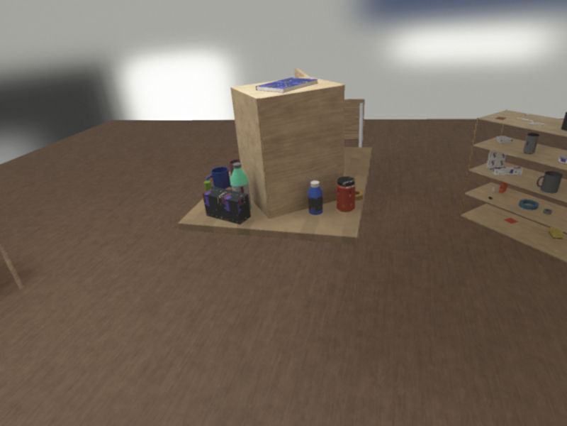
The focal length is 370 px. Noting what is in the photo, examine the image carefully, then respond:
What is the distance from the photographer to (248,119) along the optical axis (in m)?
1.262

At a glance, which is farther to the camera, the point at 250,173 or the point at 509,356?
the point at 509,356

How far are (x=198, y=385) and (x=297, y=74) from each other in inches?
58.62

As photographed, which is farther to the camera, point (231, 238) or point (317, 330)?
point (231, 238)

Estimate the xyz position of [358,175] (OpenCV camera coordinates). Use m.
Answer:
(0.330, -0.164, 1.626)

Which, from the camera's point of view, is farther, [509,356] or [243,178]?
[509,356]

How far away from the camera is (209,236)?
285.4cm

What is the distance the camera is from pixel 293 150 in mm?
1259

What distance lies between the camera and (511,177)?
2.531 m

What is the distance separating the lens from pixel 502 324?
1883 mm

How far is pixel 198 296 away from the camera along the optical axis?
2.242 meters

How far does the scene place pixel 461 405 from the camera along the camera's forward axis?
1.521m

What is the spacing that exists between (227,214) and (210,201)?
8.3cm

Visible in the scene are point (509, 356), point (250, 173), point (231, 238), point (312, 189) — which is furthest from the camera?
point (231, 238)

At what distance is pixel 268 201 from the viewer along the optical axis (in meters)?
1.303

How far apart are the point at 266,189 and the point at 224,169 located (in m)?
0.380

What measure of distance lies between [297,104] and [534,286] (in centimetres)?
184.2

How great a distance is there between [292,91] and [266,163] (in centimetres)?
24.6

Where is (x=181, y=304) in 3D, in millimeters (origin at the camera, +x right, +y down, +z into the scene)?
(-610, 542, 2191)

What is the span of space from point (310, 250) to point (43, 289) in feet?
5.850

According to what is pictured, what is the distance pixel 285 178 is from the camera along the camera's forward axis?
1.292 metres

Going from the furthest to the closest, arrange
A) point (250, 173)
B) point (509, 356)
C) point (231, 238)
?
point (231, 238), point (509, 356), point (250, 173)

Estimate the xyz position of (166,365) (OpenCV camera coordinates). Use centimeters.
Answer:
(-57.5, 74.6, 180.6)
